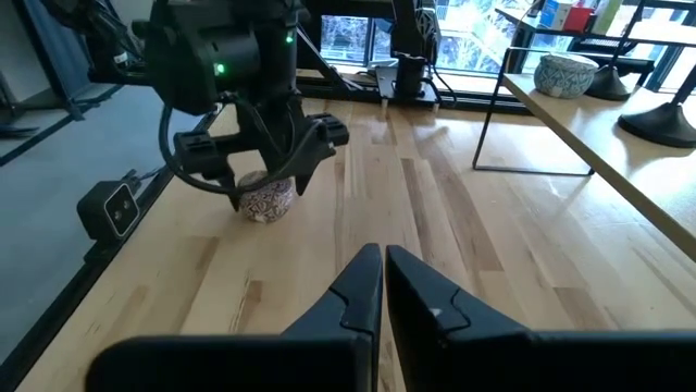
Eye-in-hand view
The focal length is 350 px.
Q: Please find the distance between the tin at (270, 198) and the gripper's fingertips.
(A) 312 millimeters
(B) 176 millimeters
(C) 99 millimeters
(D) 56 millimeters
A: A
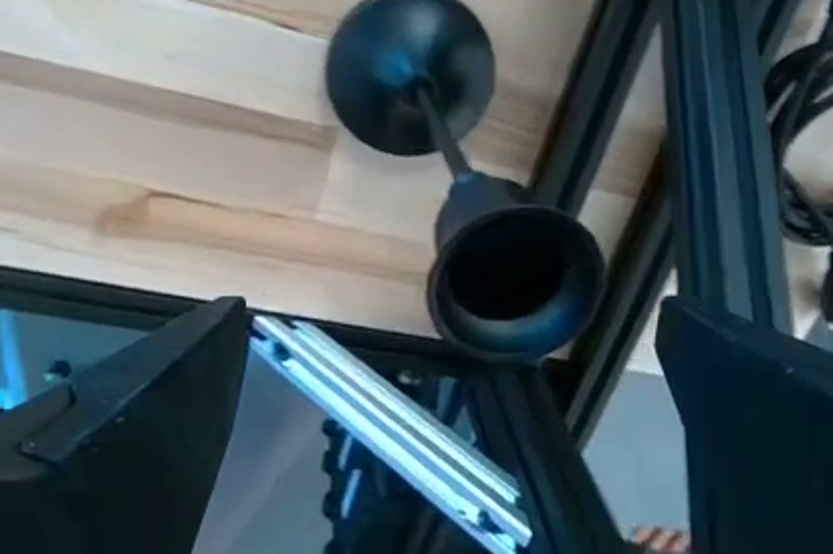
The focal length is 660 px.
Q: Please find the distance between the black frame rail at (684, 67) and the gripper's fingertips.
(A) 60 millimeters
(B) 143 millimeters
(C) 220 millimeters
(D) 92 millimeters
A: B
